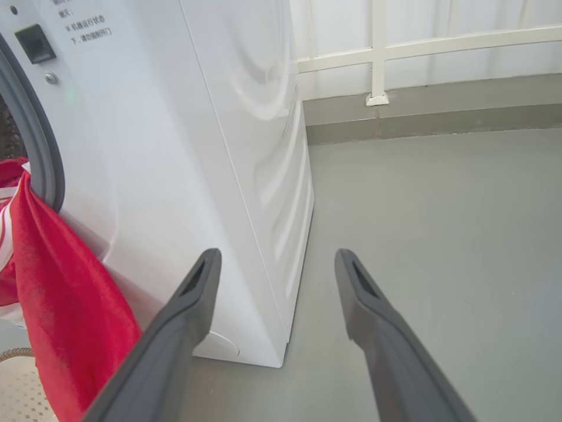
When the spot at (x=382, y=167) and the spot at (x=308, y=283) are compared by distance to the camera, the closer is the spot at (x=308, y=283).
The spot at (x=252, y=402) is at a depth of 0.412 m.
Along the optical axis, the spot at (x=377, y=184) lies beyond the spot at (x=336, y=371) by 0.321 m.
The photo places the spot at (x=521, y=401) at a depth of 0.355 m.
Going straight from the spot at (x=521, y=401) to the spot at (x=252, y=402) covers 0.350 m.
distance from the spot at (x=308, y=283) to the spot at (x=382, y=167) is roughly 0.421 m
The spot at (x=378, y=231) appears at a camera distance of 0.625 m.
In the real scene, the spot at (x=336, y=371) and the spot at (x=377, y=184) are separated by 0.471 m, point to point.
